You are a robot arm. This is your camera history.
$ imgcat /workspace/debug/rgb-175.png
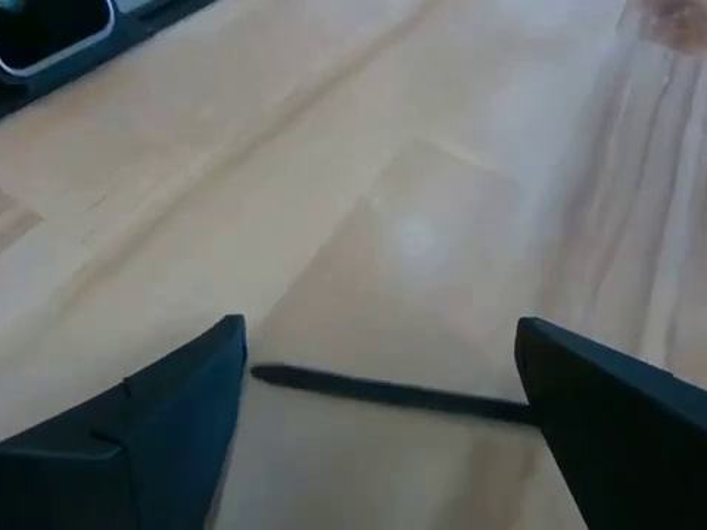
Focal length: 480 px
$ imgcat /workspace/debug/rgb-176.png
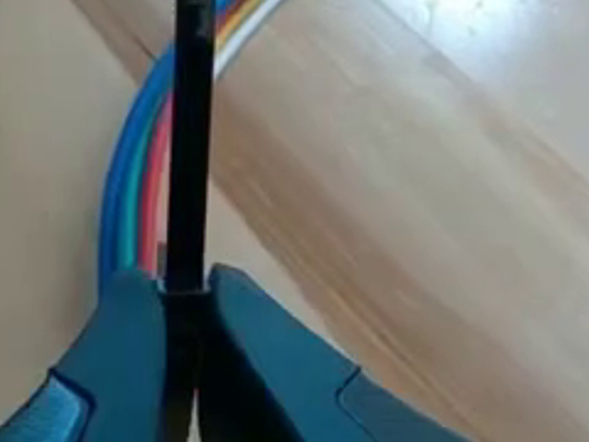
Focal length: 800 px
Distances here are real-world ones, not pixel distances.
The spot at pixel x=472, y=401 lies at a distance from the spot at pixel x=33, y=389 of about one hundred three millimetres.
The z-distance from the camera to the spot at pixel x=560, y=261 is two hundred twenty-five millimetres.
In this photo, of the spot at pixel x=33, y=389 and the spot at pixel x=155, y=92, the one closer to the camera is the spot at pixel x=33, y=389.
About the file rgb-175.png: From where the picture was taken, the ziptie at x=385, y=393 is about one hundred seven millimetres away.
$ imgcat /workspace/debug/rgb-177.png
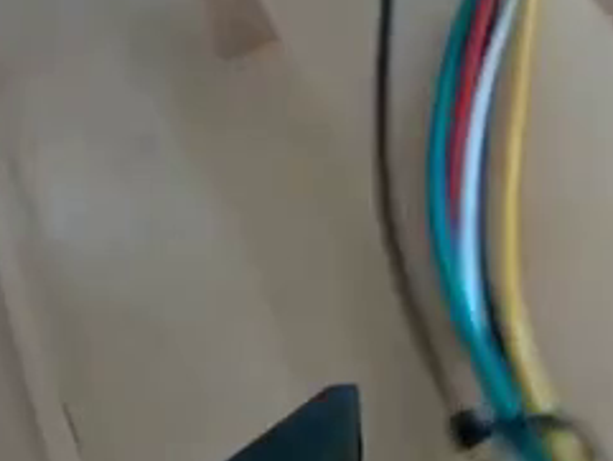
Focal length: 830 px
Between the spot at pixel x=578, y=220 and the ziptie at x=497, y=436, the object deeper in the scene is the spot at pixel x=578, y=220.
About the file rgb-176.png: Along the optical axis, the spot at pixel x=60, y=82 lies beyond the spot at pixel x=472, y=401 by forty-two millimetres.
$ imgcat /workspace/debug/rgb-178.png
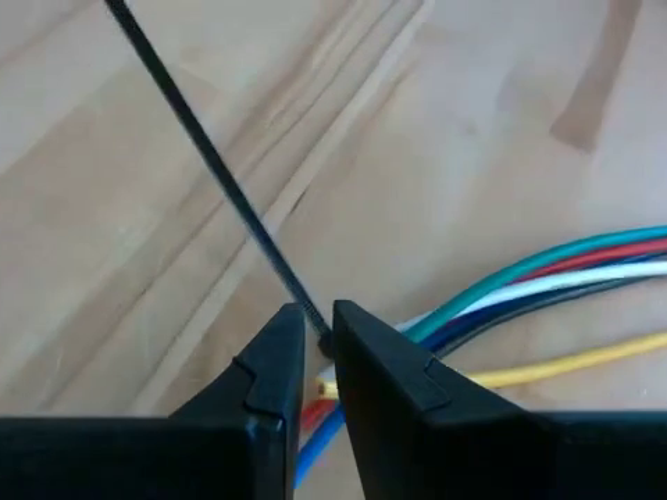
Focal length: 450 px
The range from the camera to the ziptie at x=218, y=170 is one hundred sixty millimetres.
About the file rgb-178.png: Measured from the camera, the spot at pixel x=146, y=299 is one hundred thirty-three millimetres away.
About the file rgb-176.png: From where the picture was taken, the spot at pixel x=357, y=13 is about two hundred seventy-two millimetres away.
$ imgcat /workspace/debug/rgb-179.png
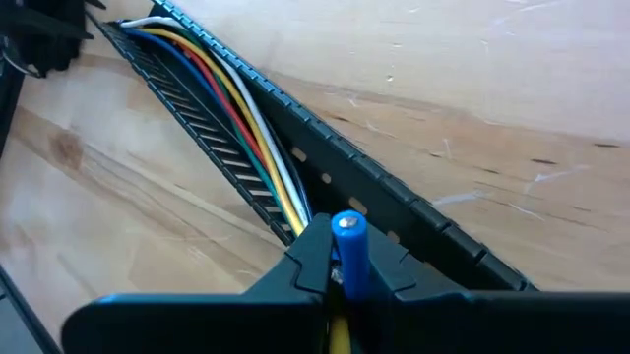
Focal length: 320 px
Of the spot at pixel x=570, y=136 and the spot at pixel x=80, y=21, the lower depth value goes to the spot at pixel x=570, y=136.
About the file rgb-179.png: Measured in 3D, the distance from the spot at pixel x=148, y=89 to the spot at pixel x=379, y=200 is two hundred fifty-three millimetres.
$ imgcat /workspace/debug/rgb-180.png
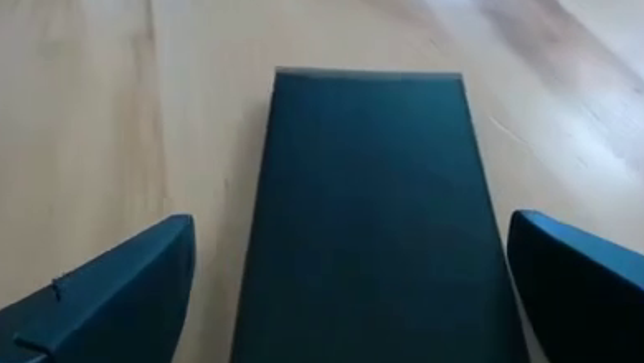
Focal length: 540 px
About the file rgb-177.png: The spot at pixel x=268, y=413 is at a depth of one hundred ninety-seven millimetres.
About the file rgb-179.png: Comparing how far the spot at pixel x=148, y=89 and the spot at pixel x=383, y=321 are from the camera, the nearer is the spot at pixel x=383, y=321.
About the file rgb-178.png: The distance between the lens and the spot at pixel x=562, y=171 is one hundred eighty-six millimetres.
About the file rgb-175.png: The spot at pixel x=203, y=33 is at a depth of one hundred eighty-five millimetres.
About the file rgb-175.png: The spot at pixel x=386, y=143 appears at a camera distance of one hundred fifty-eight millimetres.
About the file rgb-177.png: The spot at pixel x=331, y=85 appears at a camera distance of two hundred forty-six millimetres.
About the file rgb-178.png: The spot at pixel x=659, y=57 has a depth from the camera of two hundred twenty-nine millimetres.
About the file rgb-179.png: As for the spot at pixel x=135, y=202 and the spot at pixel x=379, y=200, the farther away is the spot at pixel x=135, y=202.
